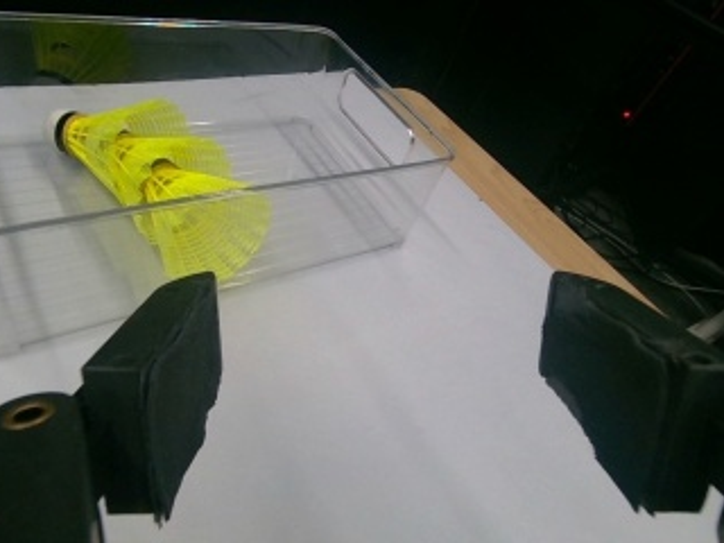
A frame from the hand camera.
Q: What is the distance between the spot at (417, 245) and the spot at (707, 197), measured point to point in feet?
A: 5.1 feet.
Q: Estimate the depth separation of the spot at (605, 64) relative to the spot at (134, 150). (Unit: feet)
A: 3.5 feet.
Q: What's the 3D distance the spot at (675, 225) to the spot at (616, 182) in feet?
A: 1.0 feet.
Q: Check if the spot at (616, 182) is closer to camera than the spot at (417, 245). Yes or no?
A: No.
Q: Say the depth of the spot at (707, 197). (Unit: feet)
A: 5.0 feet.
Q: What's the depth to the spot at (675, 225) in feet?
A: 5.3 feet.
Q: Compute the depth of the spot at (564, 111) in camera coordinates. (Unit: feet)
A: 4.6 feet.
